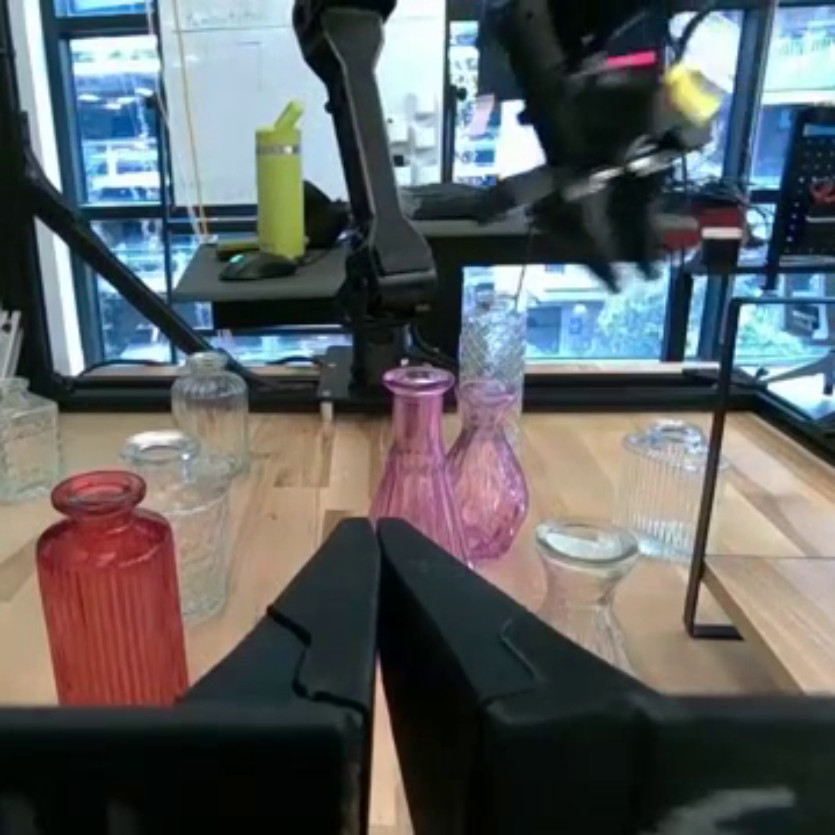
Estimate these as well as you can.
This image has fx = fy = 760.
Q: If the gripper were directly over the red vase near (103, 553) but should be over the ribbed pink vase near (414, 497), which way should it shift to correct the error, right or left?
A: right
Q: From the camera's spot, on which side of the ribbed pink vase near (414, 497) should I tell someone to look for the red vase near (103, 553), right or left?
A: left
